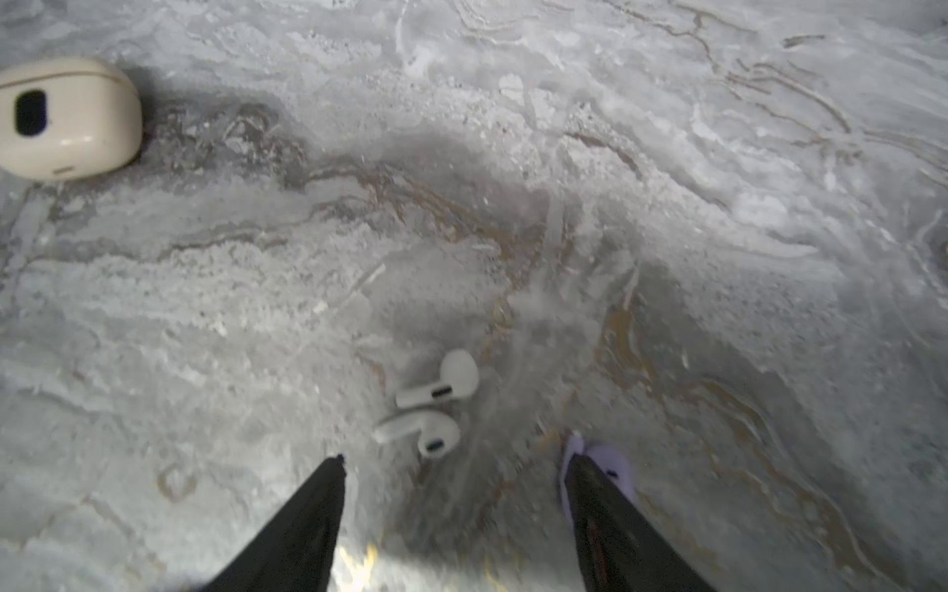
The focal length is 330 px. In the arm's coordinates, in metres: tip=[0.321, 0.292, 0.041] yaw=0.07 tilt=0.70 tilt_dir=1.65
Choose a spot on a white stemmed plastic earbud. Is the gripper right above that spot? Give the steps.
White stemmed plastic earbud: pixel (439, 438)
Where the gripper would land: (453, 450)
Error right in the picture ≈ -0.005 m
Error up in the picture ≈ 0.004 m
Picture right, in the arm's axes = (cos(yaw), sin(yaw)) = (cos(0.07), sin(0.07)) = (0.998, 0.070)
Picture up, in the arm's axes = (-sin(yaw), cos(yaw)) = (-0.070, 0.998)
Move = error right × picture right + error up × picture up = -0.005 × (0.998, 0.070) + 0.004 × (-0.070, 0.998) = (-0.005, 0.004) m
Target = tip + move = (0.321, 0.292) + (-0.005, 0.004) = (0.316, 0.296) m
Distance to move = √((-0.005)² + 0.004²) = 0.006 m
Lined up (within 0.02 m)? 0.006 < 0.02, so yes
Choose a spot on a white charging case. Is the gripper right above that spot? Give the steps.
White charging case: pixel (70, 105)
Where the gripper would land: (453, 450)
Error right in the picture ≈ -0.149 m
Error up in the picture ≈ 0.124 m
Picture right, in the arm's axes = (cos(yaw), sin(yaw)) = (cos(0.07), sin(0.07)) = (0.998, 0.070)
Picture up, in the arm's axes = (-sin(yaw), cos(yaw)) = (-0.070, 0.998)
Move = error right × picture right + error up × picture up = -0.149 × (0.998, 0.070) + 0.124 × (-0.070, 0.998) = (-0.157, 0.113) m
Target = tip + move = (0.321, 0.292) + (-0.157, 0.113) = (0.164, 0.405) m
Distance to move = √((-0.157)² + 0.113²) = 0.193 m
Lined up (within 0.02 m)? 0.193 ≥ 0.02, so no
